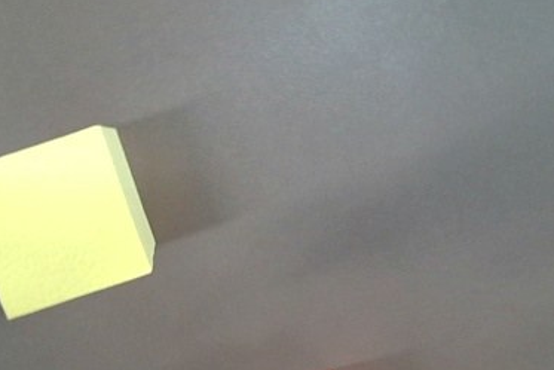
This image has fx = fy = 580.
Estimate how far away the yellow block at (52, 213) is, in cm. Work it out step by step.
True span ≈ 5.9 cm
Edges: (31, 148), (79, 295)
Apparent span = √((79 - 31)² + (295 - 148)²) = 155 px
Depth = focal length × true span / apparent span = 580 × 5.9 / 155 = 22.1 cm
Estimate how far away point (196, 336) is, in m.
0.302
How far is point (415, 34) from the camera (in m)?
0.284
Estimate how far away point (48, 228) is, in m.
0.221
